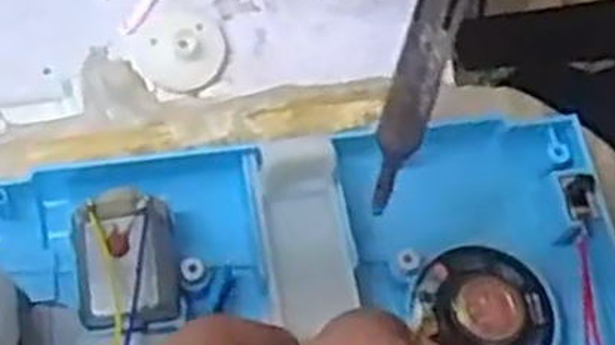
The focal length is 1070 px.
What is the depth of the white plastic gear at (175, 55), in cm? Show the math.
Endpoints: (132, 50), (229, 50)
True span ≈ 2.6 cm
Span in the image = 229 - 132 = 97 px
Distance from the camera = focal length × true span / span in the image = 1070 × 2.6 / 97 = 28.7 cm
